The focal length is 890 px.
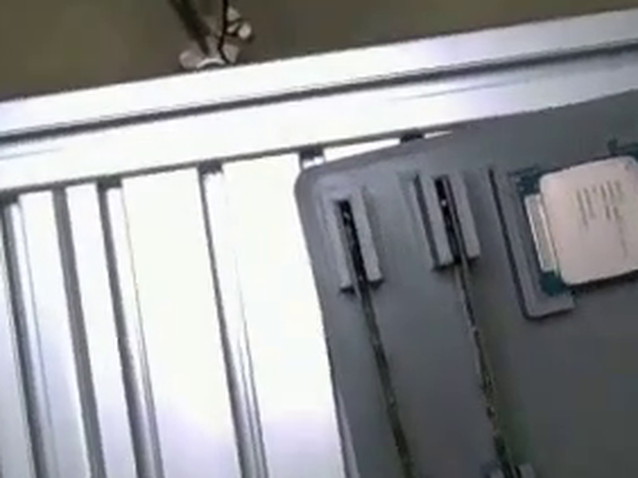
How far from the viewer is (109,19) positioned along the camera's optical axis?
1.202 metres

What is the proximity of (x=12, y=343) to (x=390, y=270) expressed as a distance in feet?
0.479

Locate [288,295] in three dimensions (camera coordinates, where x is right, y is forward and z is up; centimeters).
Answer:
(-1.1, 33.9, -2.2)

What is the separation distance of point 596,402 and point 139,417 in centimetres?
17.2

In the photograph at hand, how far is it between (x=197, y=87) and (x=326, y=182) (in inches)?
2.47

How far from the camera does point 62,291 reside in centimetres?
34.2

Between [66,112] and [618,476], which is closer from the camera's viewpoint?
[618,476]

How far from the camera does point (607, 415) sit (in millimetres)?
321

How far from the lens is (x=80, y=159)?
347mm

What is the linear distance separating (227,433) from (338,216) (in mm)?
94

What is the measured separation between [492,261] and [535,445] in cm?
6.9

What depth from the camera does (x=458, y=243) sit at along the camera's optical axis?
308 mm

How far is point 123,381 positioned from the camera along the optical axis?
1.107 feet

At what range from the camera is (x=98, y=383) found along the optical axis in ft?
1.108

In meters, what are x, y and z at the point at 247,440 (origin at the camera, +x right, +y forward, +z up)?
(-0.027, 0.335, -0.077)

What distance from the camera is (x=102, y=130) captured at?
0.351m

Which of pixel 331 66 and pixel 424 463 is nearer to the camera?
pixel 424 463

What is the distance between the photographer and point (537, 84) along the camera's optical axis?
34.6 centimetres

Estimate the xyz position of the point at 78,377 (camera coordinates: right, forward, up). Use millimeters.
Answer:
(-91, 338, -53)

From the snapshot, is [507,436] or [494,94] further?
[494,94]

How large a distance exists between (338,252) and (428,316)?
0.046 meters
